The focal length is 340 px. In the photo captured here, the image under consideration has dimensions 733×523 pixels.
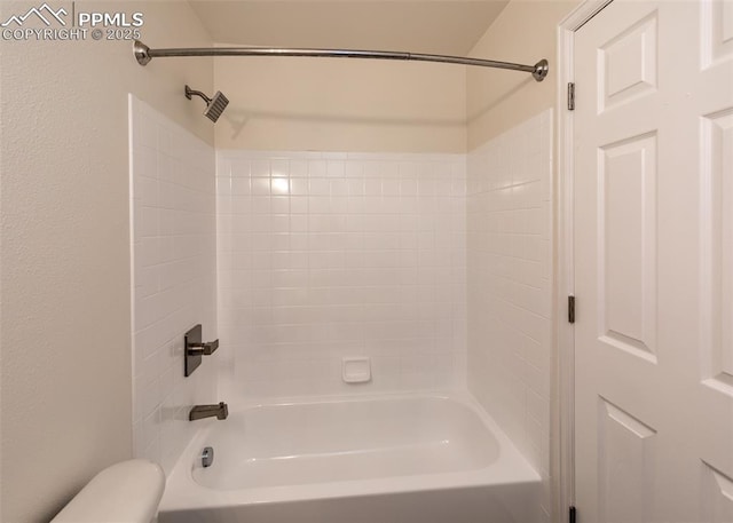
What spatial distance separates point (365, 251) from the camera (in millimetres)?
1969

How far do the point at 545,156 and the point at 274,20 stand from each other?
140cm

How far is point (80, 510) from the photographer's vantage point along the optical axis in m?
0.68

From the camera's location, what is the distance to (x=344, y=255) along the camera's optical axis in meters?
1.95

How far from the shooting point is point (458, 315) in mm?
2049

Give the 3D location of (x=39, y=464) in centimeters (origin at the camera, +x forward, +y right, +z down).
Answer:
(71, -69, 43)

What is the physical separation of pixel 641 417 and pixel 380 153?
1.63 m

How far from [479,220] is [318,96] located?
1.14 m

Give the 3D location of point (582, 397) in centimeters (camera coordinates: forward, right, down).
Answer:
(110, 71, 45)

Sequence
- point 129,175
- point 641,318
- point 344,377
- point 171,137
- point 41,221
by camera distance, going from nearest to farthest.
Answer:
point 41,221
point 641,318
point 129,175
point 171,137
point 344,377

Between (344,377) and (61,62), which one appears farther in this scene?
(344,377)

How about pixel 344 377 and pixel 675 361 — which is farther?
pixel 344 377

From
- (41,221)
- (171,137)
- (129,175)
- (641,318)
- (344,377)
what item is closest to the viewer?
(41,221)

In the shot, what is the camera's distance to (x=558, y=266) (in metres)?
1.17

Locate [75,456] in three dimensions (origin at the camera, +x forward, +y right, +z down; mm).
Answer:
(807, -702, 469)

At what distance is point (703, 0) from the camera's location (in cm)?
72

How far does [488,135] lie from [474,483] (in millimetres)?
1579

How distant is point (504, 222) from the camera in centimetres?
157

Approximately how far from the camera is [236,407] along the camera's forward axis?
185cm

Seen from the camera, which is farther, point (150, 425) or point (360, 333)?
point (360, 333)

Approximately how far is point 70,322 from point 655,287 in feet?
4.71

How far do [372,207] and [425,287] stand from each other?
0.57m

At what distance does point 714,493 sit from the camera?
729 millimetres
